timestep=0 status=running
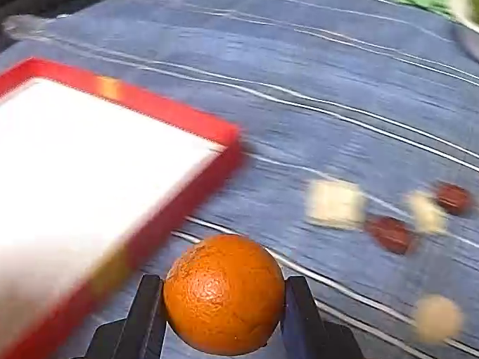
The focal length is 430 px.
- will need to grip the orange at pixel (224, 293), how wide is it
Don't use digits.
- Three centimetres.
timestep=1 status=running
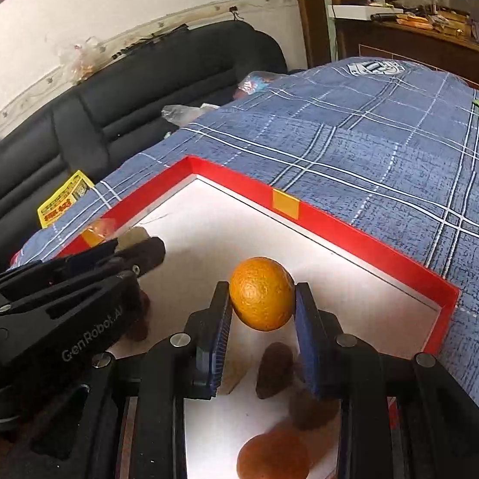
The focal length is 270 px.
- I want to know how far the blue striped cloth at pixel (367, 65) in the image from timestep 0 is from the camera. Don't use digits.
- Thirty-seven centimetres.
